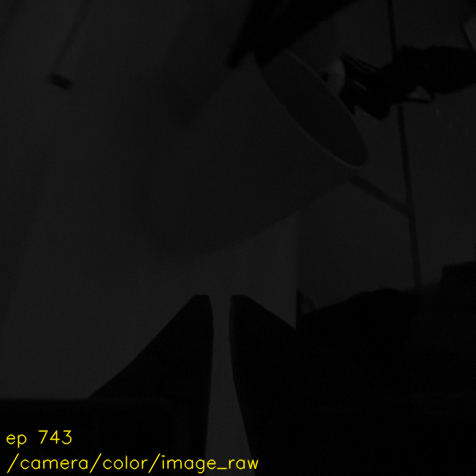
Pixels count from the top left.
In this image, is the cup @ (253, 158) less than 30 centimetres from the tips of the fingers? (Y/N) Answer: Y.
